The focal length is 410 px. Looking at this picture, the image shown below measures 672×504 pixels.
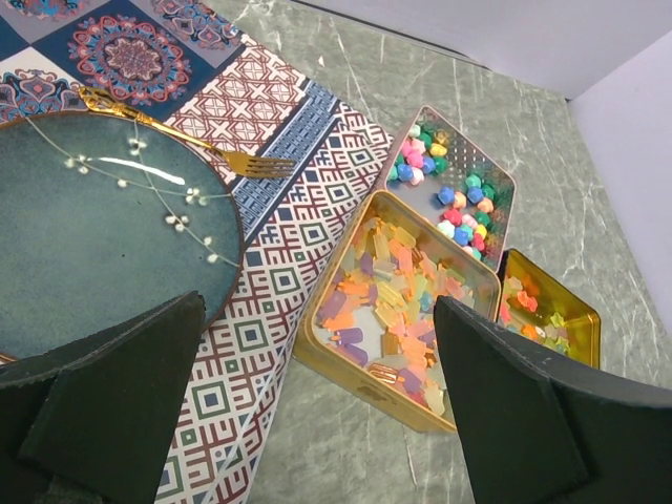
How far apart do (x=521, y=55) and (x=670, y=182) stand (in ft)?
1.165

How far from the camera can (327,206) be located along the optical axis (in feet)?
1.455

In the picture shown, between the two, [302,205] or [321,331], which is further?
[302,205]

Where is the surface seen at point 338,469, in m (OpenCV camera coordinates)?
(0.003, 0.185, 0.351)

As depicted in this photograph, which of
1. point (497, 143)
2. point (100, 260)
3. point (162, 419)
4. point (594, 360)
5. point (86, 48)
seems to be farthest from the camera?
point (497, 143)

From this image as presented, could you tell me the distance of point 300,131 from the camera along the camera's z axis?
46.8 centimetres

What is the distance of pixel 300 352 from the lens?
0.353 meters

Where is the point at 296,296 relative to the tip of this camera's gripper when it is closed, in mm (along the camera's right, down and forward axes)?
(-30, 22, 237)

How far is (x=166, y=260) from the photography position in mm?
336

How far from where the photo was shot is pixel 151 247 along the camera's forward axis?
33.5 centimetres

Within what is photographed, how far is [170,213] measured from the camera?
35.2 cm

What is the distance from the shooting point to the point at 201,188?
0.363 metres

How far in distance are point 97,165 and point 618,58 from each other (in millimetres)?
919

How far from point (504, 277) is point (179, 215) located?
35.0 cm

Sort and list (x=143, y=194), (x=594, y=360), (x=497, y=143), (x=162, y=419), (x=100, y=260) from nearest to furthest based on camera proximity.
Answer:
(x=162, y=419)
(x=100, y=260)
(x=143, y=194)
(x=594, y=360)
(x=497, y=143)

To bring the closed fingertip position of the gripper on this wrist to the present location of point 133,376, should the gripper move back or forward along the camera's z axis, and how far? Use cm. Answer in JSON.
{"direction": "back", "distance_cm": 5.1}

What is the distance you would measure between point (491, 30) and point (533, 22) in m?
0.070

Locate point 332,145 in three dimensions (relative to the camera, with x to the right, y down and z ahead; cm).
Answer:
(-0.3, -12.8, 48.2)

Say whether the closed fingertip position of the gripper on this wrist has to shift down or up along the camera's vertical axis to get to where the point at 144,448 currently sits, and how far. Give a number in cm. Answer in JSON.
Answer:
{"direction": "down", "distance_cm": 3.2}

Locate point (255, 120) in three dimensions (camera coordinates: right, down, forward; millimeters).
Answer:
(-85, -146, 444)

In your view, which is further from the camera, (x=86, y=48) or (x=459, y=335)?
(x=86, y=48)

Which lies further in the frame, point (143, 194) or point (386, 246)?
point (386, 246)

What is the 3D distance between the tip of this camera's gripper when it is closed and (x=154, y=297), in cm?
21.9

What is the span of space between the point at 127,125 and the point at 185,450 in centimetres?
26.6

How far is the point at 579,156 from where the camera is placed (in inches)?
31.02

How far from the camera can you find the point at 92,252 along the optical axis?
1.028ft

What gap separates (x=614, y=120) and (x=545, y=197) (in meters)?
0.308
